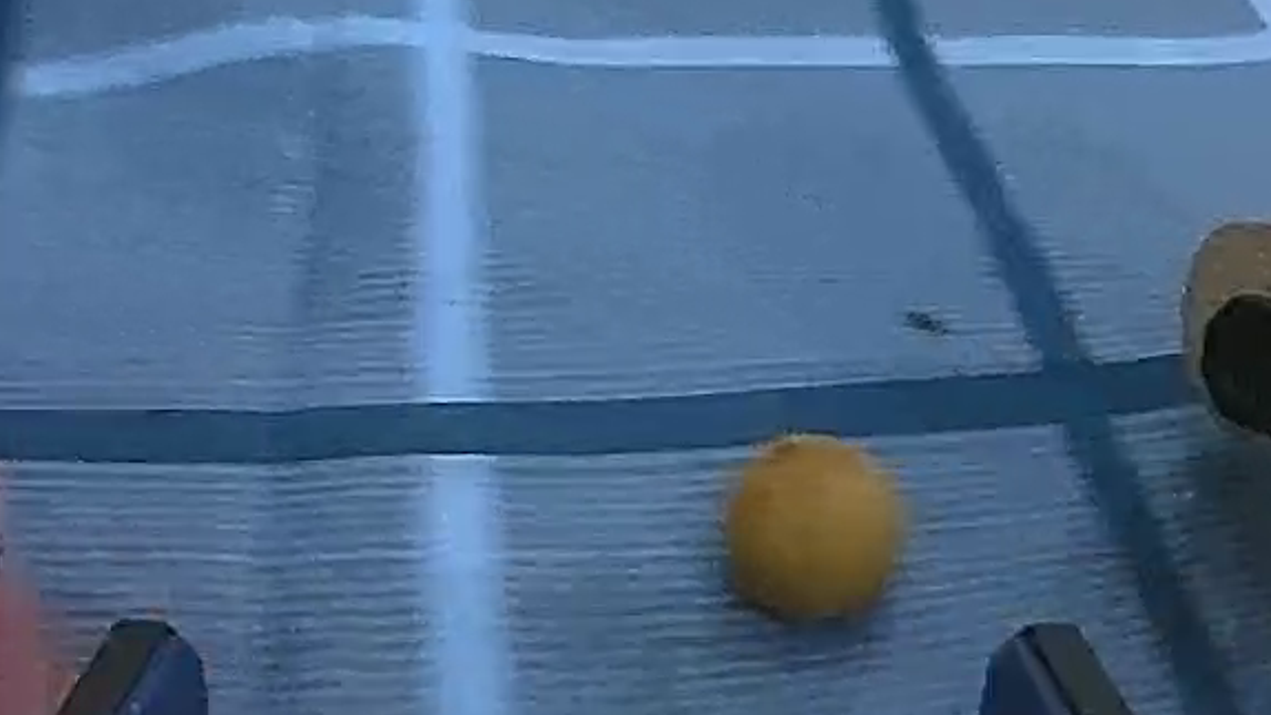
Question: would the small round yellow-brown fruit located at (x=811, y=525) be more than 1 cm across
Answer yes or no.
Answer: Yes

